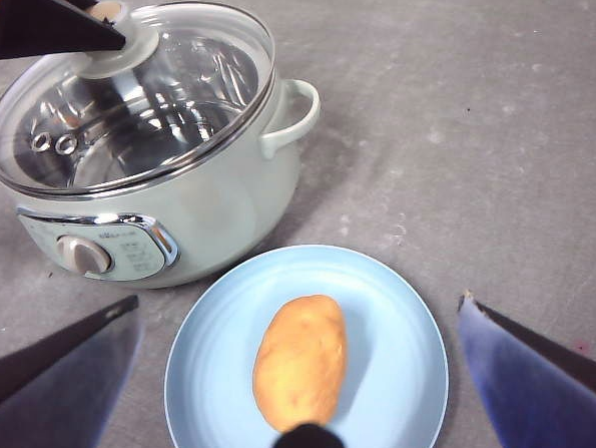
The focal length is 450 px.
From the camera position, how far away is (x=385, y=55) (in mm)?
585

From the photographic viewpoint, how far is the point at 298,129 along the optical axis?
1.097ft

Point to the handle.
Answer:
(296, 116)

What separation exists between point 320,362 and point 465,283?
0.504 ft

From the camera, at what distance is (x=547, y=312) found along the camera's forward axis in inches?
13.63

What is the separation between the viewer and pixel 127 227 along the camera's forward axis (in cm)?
31.4

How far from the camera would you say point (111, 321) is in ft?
0.301

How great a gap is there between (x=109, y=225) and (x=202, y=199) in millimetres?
65

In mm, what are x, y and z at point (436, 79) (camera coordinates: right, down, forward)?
(165, -173, 539)

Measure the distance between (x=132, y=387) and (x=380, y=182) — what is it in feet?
1.293

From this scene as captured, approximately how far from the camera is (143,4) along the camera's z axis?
0.779m

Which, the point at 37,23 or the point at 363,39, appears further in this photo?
the point at 363,39

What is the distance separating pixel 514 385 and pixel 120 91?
0.460 metres

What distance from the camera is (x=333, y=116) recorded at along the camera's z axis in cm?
52.6

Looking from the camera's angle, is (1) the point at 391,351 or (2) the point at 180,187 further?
(1) the point at 391,351

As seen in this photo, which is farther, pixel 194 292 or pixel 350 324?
pixel 194 292

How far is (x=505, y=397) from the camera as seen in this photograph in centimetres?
8.4

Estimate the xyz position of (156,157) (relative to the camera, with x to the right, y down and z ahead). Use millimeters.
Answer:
(-150, -71, 483)
